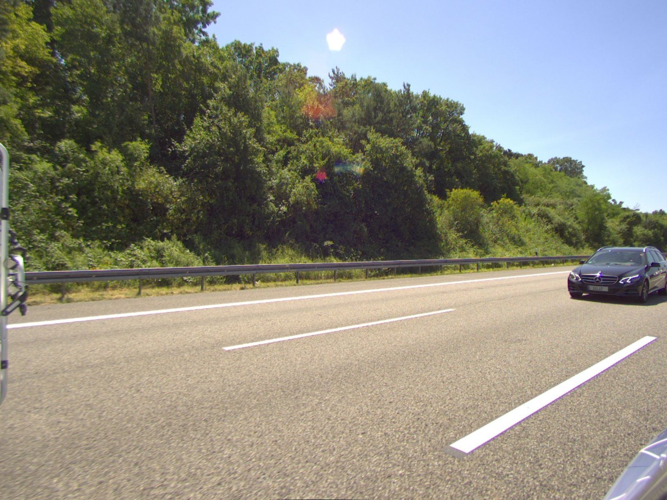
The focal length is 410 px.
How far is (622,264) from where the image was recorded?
11.9 meters

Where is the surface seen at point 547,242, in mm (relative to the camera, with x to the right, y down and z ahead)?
(20650, -722, 40667)

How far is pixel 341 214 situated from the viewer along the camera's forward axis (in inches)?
950

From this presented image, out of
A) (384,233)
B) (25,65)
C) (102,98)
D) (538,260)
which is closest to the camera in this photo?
(25,65)

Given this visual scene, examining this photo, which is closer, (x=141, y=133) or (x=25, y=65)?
(x=25, y=65)

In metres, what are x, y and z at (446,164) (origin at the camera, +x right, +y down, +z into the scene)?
(11.86, -8.66, 43.97)

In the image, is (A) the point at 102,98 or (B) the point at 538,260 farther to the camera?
(B) the point at 538,260

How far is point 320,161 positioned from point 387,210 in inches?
191

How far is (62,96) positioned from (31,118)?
0.20m

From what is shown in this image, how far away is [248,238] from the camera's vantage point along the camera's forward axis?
761 inches

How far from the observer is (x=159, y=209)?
17.5 m

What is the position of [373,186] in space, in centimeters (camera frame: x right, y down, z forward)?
(274, -423, 2856)

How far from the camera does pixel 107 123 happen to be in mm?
2316

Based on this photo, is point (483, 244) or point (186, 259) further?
point (483, 244)

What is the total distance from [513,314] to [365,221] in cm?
1654

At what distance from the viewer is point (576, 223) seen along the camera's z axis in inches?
1795

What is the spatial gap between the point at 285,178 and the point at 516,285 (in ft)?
40.5

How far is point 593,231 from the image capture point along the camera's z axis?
51.4m

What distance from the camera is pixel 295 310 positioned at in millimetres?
9178

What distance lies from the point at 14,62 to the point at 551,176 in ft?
279

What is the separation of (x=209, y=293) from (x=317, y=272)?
25.0ft

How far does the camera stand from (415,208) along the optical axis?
28970 mm

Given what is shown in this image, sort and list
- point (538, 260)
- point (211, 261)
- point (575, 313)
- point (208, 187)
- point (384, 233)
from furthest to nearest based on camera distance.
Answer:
point (538, 260) → point (384, 233) → point (208, 187) → point (211, 261) → point (575, 313)
